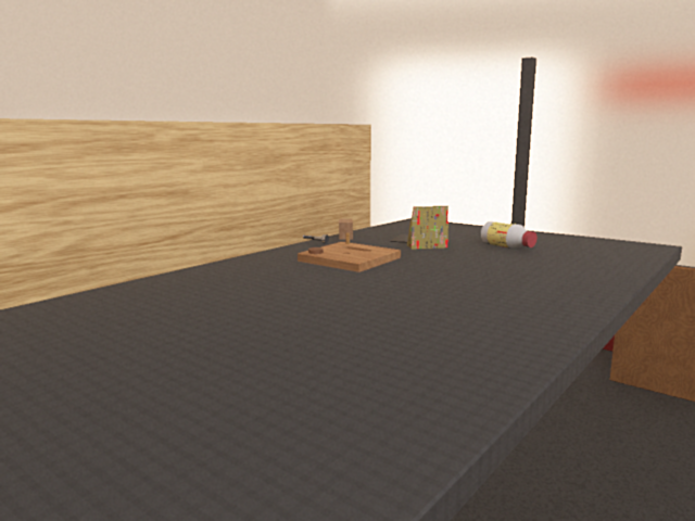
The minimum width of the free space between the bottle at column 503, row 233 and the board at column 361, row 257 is 21 centimeters.
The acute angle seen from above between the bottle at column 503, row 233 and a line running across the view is 52°.
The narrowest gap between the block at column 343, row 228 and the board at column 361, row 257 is 10 centimeters.
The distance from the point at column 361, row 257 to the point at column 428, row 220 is 20 centimeters.
